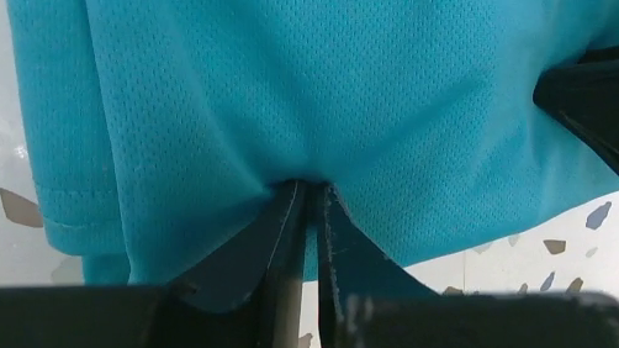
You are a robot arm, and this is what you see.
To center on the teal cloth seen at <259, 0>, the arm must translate left.
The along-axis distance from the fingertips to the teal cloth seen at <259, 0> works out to 1.7 centimeters.
